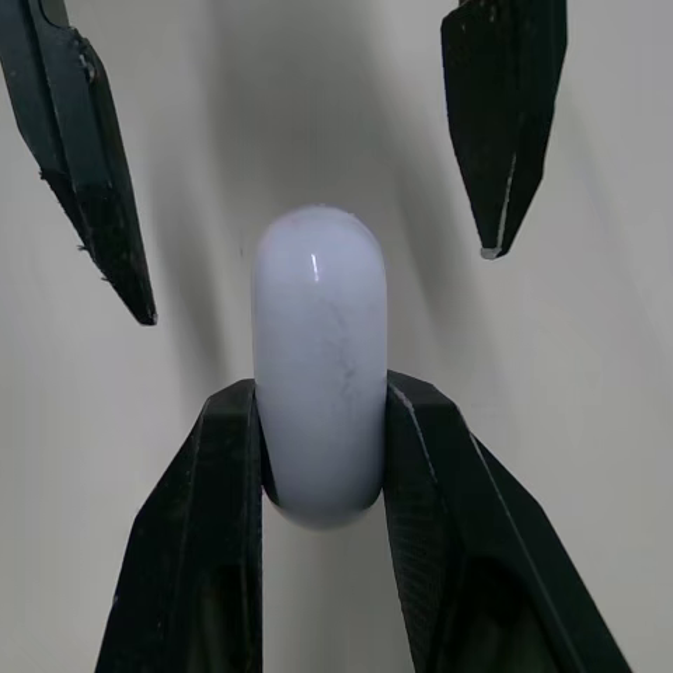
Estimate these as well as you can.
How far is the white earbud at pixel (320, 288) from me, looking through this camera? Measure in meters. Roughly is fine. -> 0.08 m or so.
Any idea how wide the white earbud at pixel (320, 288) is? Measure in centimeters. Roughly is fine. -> 2 cm or so.
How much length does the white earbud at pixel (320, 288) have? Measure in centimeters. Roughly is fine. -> Approximately 5 cm.
